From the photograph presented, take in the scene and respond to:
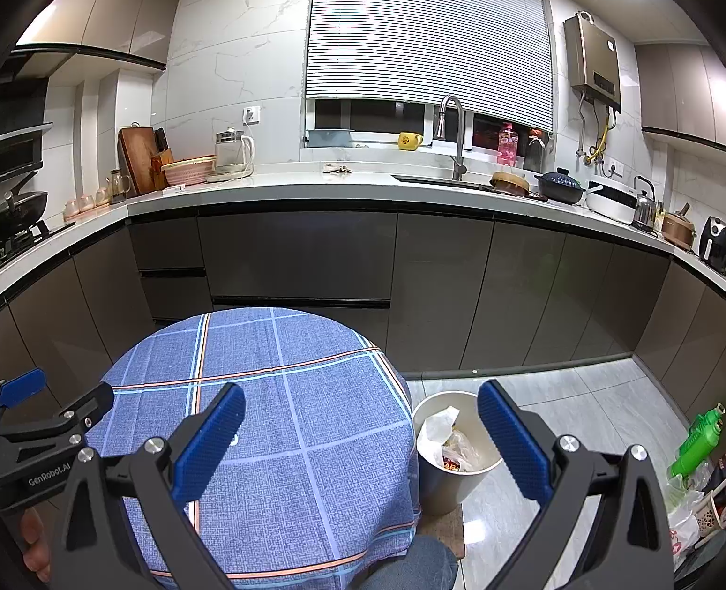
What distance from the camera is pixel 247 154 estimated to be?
112.9 cm

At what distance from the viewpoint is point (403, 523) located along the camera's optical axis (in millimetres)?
284

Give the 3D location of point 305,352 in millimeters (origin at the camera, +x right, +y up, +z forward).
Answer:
(-101, -100, 494)

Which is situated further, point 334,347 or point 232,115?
point 232,115

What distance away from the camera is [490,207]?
850mm

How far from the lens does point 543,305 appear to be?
3.396 ft

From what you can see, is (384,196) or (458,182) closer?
(384,196)

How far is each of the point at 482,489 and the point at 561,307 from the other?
81.5cm

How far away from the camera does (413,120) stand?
1.32m

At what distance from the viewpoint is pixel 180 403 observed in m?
0.36

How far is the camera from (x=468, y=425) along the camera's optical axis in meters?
0.55

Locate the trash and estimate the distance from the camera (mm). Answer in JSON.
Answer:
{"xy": [448, 442], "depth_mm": 526}

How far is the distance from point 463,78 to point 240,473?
174.0cm

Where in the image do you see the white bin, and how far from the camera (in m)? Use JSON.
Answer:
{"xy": [437, 486], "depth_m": 0.414}

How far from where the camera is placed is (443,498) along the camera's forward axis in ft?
1.43

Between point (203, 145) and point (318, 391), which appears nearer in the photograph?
point (318, 391)

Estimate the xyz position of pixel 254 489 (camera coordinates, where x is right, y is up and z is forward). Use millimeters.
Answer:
(-126, -224, 259)

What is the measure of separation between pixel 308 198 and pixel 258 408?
65.4 centimetres

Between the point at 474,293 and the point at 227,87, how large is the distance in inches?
60.43
